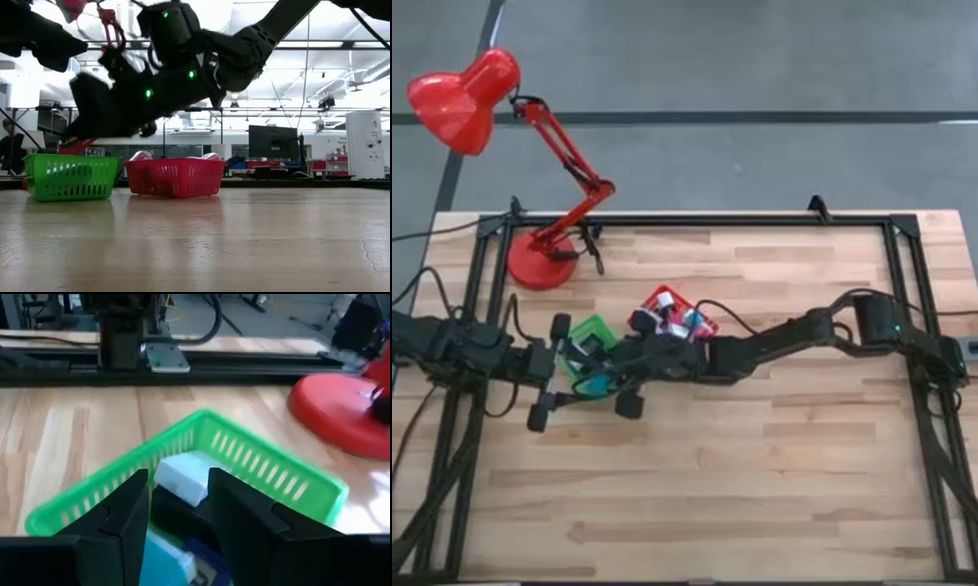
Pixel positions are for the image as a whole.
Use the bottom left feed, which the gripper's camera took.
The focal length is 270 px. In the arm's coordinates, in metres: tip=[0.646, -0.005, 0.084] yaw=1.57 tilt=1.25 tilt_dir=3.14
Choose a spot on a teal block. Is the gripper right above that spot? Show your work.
Teal block: at (162, 553)
Where the gripper would land: (177, 548)
Gap right in the image ≈ -0.007 m
Gap up in the image ≈ -0.003 m
Image right, in the arm's axes = (cos(yaw), sin(yaw)) = (cos(1.57), sin(1.57)) = (0.001, 1.000)
Image up, in the arm's axes = (-sin(yaw), cos(yaw)) = (-1.000, 0.001)
Move = gap right × image right + gap up × image up = -0.007 × (0.001, 1.000) + (-0.003) × (-1.000, 0.001) = (0.003, -0.007) m
Target = tip + move = (0.646, -0.005) + (0.003, -0.007) = (0.649, -0.012) m
Distance to move = √(0.003² + (-0.007)²) = 0.008 m
Lined up (within 0.02 m)? 0.008 < 0.02, so yes
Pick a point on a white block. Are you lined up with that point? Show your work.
White block: at (183, 476)
Where the gripper would land: (177, 548)
Gap right in the image ≈ 0.005 m
Gap up in the image ≈ 0.041 m
Image right, in the arm's axes = (cos(yaw), sin(yaw)) = (cos(1.57), sin(1.57)) = (0.001, 1.000)
Image up, in the arm's axes = (-sin(yaw), cos(yaw)) = (-1.000, 0.001)
Move = gap right × image right + gap up × image up = 0.005 × (0.001, 1.000) + 0.041 × (-1.000, 0.001) = (-0.041, 0.005) m
Target = tip + move = (0.646, -0.005) + (-0.041, 0.005) = (0.605, 0.000) m
Distance to move = √((-0.041)² + 0.005²) = 0.041 m
Lined up (within 0.02 m)? 0.041 ≥ 0.02, so no
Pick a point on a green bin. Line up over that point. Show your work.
Green bin: at (250, 468)
Where the gripper would land: (177, 548)
Gap right in the image ≈ 0.061 m
Gap up in the image ≈ 0.072 m
Image right, in the arm's axes = (cos(yaw), sin(yaw)) = (cos(1.57), sin(1.57)) = (0.001, 1.000)
Image up, in the arm's axes = (-sin(yaw), cos(yaw)) = (-1.000, 0.001)
Move = gap right × image right + gap up × image up = 0.061 × (0.001, 1.000) + 0.072 × (-1.000, 0.001) = (-0.072, 0.061) m
Target = tip + move = (0.646, -0.005) + (-0.072, 0.061) = (0.574, 0.056) m
Distance to move = √((-0.072)² + 0.061²) = 0.094 m
Lined up before the move (within 0.02 m)? 0.094 ≥ 0.02, so no
